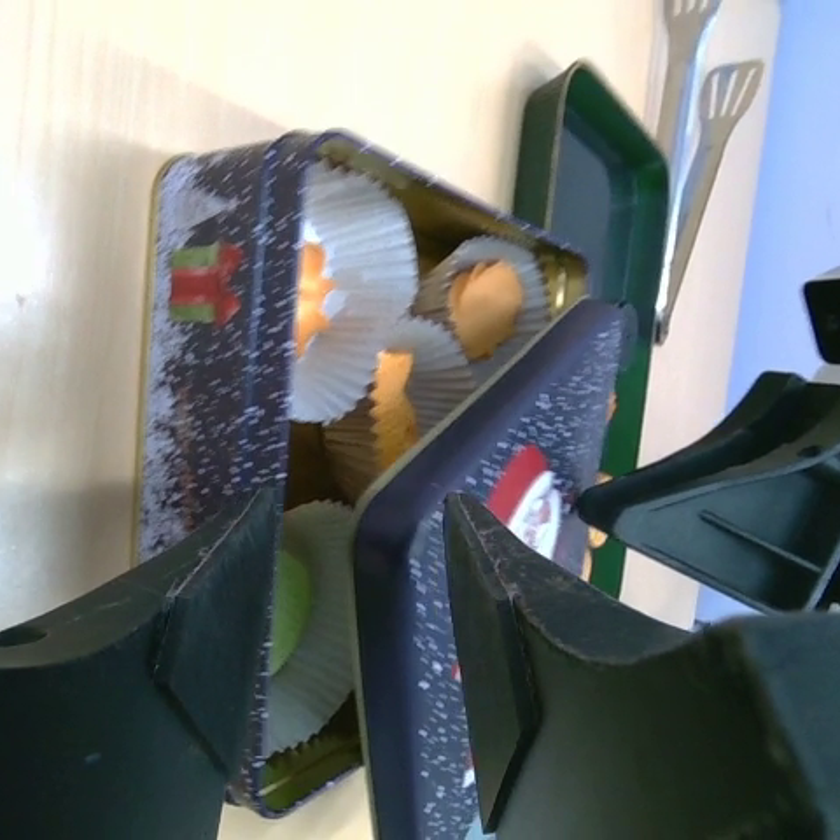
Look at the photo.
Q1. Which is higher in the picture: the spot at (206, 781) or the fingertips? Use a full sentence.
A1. The fingertips are higher in the picture.

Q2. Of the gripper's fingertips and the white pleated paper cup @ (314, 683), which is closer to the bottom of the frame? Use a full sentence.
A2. The white pleated paper cup @ (314, 683) is nearer the bottom of the frame than the gripper's fingertips.

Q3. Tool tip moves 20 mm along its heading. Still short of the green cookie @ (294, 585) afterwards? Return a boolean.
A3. false

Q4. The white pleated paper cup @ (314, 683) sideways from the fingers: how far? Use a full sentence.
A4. The left/right gap between the gripper fingers and the white pleated paper cup @ (314, 683) measures 15 mm to the left.

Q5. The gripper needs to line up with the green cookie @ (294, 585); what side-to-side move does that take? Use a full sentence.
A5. Lining my fingers up with the green cookie @ (294, 585) takes a sideways move of 20 mm to the left.

